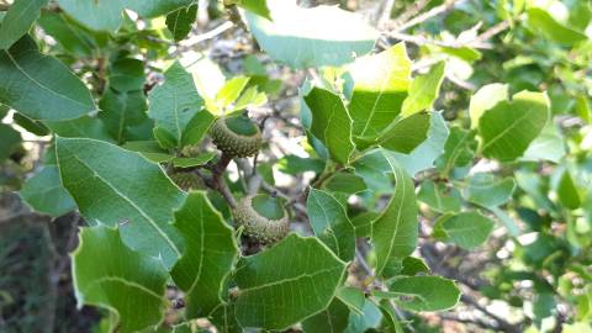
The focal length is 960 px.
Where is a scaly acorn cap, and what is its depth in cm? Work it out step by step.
Position in the image: (263, 217)
Endpoints: (238, 202), (286, 233)
Size in pixels = sqrt((286 - 238)**2 + (233 - 202)**2) = 57 px
Actual size ~ 1.6 cm
Distance from the camera = focal length * actual size / size in pixels = 960 * 1.6 / 57 = 26.9 cm
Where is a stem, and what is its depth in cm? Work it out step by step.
Position in the image: (218, 179)
Endpoints: (213, 165), (233, 209)
Size in pixels = sqrt((233 - 213)**2 + (209 - 165)**2) = 48 px
Actual size ~ 1.4 cm
Distance from the camera = focal length * actual size / size in pixels = 960 * 1.4 / 48 = 28.0 cm
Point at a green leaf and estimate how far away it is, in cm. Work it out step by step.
Position in the image: (122, 194)
Endpoints: (57, 138), (179, 244)
Size in pixels = sqrt((179 - 57)**2 + (244 - 138)**2) = 162 px
Actual size ~ 3.7 cm
Distance from the camera = focal length * actual size / size in pixels = 960 * 3.7 / 162 = 21.9 cm
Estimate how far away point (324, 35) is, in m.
0.221
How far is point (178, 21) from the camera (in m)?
0.255
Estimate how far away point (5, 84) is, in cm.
24.2
